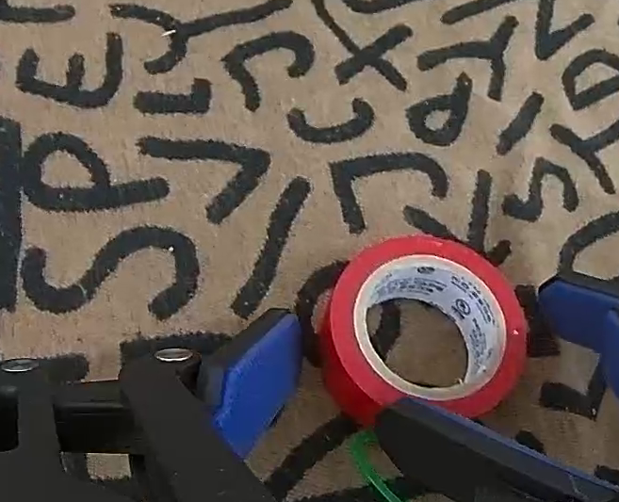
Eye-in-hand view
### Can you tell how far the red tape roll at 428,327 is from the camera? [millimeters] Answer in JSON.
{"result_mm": 176}

